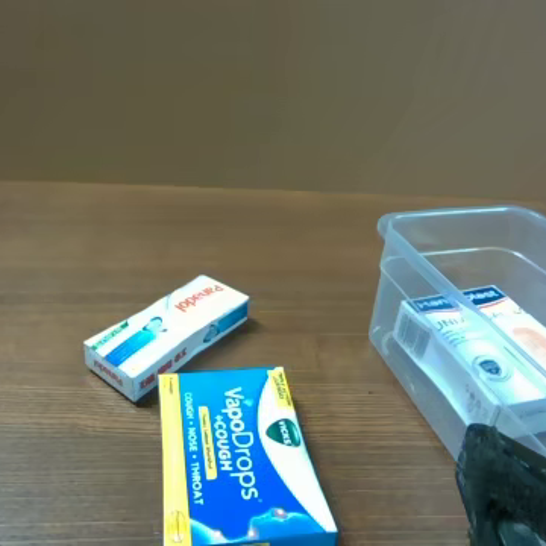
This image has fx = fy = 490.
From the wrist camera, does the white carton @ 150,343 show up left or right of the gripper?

Hmm, left.

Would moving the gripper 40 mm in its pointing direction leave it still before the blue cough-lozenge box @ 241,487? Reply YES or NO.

YES

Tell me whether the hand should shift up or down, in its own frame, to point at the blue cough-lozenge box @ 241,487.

Shift down.

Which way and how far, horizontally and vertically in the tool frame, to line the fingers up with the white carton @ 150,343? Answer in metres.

Move the gripper 0.048 m left and 0.114 m down.

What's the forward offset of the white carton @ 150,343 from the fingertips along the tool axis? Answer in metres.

Approx. 0.204 m.

